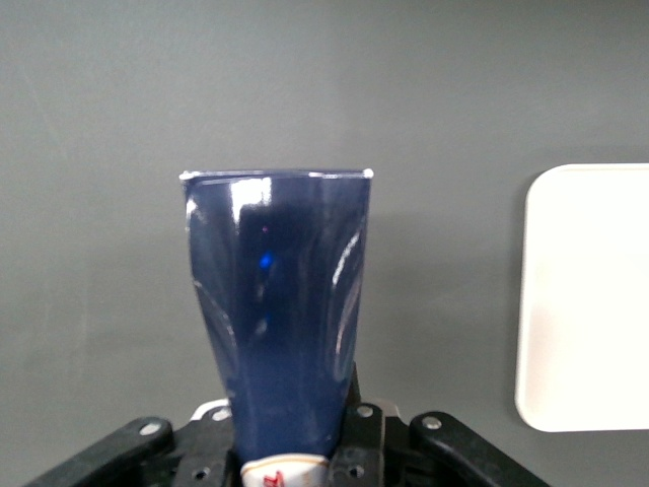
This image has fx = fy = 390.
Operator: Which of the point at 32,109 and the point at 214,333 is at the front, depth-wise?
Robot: The point at 214,333, I think.
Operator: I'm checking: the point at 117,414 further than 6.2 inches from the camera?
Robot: Yes
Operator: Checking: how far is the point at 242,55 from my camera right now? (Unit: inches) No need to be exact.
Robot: The point at 242,55 sits about 14 inches away.
